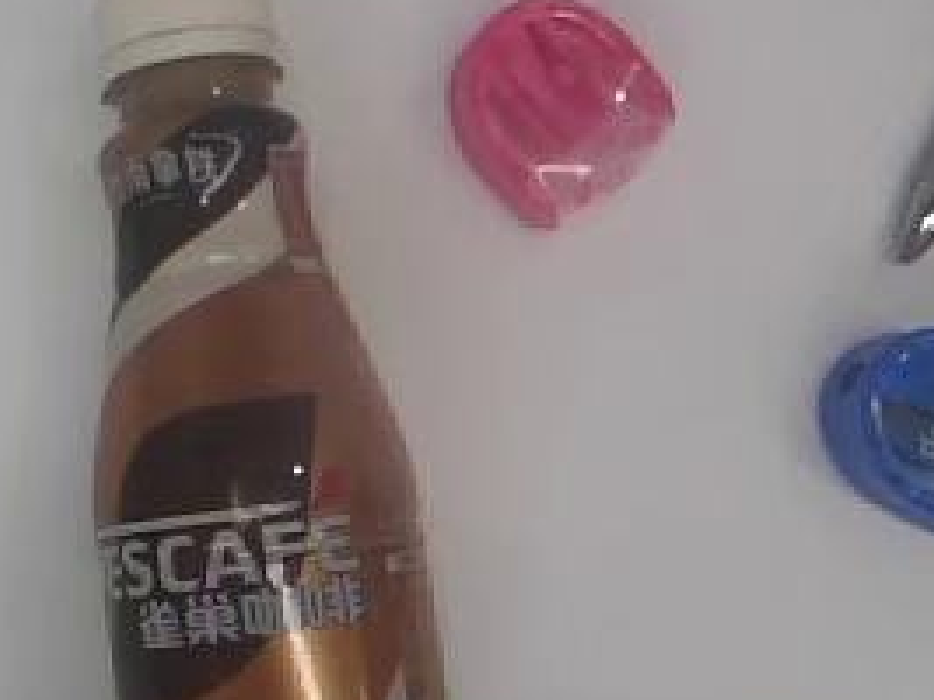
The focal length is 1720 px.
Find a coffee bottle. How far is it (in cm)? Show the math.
Pixel: (264, 572)
Edge pixels: (94, 470), (399, 429)
Apparent span = sqrt((399 - 94)^2 + (470 - 429)^2) = 308 px
Actual span: about 5.3 cm
Depth = focal length * actual span / apparent span = 1720 * 5.3 / 308 = 29.6 cm
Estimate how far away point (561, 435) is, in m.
0.34
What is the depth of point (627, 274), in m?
0.35
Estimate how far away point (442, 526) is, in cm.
34.0
